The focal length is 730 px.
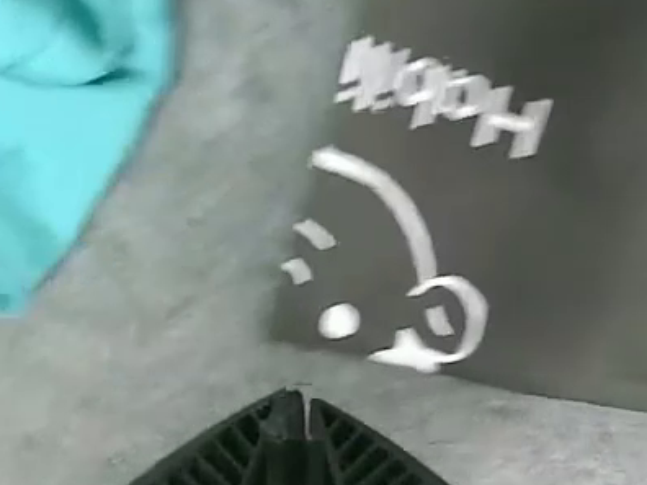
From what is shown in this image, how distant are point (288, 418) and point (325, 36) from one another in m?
0.15

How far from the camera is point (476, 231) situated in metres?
0.24

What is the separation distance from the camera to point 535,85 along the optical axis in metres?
0.23

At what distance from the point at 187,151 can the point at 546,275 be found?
4.92 inches

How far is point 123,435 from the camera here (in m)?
0.26

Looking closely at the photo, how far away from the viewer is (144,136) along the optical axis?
0.24 m

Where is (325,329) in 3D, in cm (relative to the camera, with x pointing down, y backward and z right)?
(2.9, -24.1, 0.1)

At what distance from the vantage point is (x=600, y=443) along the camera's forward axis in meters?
0.27

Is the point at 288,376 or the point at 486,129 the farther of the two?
the point at 288,376

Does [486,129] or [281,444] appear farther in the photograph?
[486,129]

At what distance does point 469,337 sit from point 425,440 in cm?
4.8

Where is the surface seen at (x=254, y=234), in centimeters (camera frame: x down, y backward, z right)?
(-0.3, -25.1, -2.3)

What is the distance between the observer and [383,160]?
231mm

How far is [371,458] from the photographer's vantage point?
0.11 meters

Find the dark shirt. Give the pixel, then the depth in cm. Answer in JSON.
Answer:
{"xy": [585, 180], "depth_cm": 23.6}

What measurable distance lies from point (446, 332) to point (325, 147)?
73mm

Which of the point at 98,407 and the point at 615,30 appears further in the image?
the point at 98,407

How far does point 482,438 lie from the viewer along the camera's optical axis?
0.876ft
